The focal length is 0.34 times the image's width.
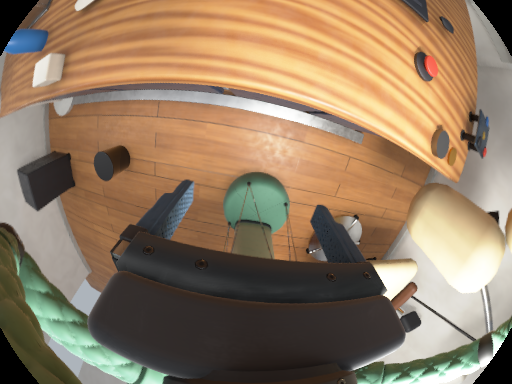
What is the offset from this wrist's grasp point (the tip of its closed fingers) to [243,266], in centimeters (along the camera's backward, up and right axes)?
(9.4, -1.7, -0.4)

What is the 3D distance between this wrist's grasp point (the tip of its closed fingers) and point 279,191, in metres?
1.102

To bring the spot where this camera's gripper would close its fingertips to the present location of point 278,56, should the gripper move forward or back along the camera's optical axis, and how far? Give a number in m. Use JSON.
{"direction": "forward", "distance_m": 0.134}

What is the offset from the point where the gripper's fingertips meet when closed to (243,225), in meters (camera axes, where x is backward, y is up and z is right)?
(-1.105, -0.236, -0.091)

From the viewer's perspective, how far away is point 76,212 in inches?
62.24

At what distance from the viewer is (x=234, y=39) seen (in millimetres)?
267

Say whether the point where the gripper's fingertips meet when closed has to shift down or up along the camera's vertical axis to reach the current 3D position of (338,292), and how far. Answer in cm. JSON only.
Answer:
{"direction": "down", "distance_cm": 2.8}

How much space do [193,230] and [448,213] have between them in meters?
1.903

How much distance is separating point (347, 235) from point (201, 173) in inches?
54.58

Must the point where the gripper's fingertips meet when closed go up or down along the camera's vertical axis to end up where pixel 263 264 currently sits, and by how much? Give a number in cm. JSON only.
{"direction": "down", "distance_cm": 1.8}

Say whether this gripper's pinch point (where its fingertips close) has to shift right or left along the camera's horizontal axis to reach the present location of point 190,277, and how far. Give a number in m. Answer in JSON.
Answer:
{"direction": "left", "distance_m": 0.021}

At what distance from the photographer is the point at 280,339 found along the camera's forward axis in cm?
3.5

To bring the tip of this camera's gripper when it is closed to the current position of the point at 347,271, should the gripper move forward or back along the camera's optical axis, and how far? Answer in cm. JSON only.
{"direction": "back", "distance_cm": 8.9}

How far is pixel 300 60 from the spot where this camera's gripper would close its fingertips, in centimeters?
33.3

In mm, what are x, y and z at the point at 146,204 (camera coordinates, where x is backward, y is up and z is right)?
(-1513, -126, -1100)

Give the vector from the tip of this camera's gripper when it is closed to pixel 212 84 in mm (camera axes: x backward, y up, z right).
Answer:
(-192, 260, -101)

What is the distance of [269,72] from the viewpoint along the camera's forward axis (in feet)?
0.995

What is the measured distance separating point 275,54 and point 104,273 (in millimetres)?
3964

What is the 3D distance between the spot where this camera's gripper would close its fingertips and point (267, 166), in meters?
1.238

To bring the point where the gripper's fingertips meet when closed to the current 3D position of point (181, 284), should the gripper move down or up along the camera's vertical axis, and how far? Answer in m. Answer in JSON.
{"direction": "down", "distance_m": 0.019}
